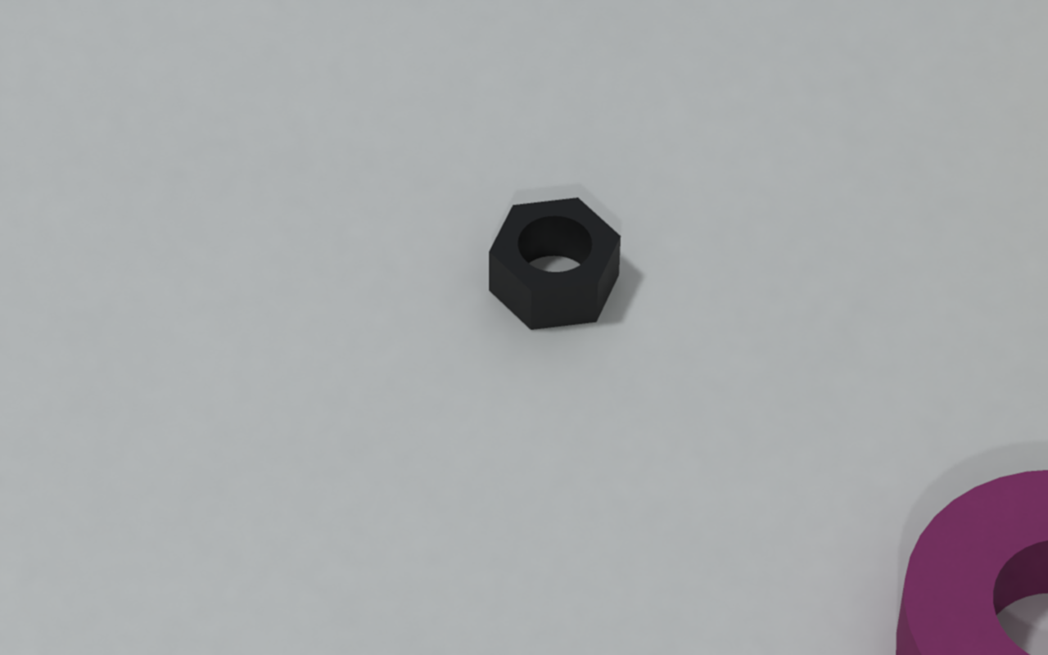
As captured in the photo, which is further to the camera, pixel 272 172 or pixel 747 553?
pixel 272 172

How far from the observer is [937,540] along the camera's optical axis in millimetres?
710

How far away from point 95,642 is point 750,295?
0.168 metres

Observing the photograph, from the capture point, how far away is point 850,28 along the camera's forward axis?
83.1 centimetres

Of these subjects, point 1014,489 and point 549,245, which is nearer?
point 1014,489

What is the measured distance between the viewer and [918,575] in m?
0.704

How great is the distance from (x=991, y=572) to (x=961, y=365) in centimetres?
7.3

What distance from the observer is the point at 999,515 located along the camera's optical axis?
0.714 meters

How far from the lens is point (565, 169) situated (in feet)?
2.627

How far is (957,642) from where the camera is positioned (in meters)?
0.693

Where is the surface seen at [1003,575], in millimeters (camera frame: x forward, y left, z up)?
(709, -98, -51)

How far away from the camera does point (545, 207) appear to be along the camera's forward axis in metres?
0.775

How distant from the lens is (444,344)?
0.767m

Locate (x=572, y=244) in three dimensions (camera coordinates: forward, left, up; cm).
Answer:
(77.9, -1.1, 1.9)

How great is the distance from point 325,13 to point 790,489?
177 mm

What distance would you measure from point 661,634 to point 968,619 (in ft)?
0.211

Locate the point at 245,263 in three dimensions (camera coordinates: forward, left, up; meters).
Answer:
(0.781, 0.063, 0.014)

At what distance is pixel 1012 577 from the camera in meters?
0.714

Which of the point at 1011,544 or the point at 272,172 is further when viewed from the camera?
the point at 272,172

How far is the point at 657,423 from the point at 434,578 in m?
0.063
